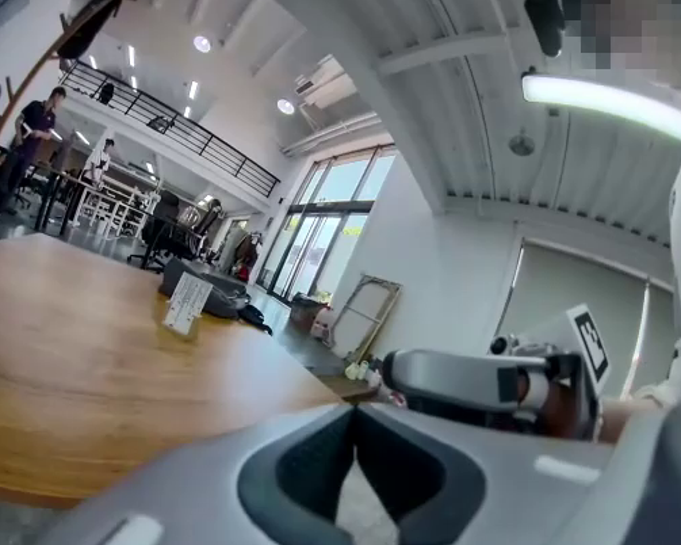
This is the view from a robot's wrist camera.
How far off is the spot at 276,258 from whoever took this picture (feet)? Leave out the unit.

17.3

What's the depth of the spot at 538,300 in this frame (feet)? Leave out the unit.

5.5

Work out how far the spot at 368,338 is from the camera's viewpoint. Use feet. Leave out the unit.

8.0

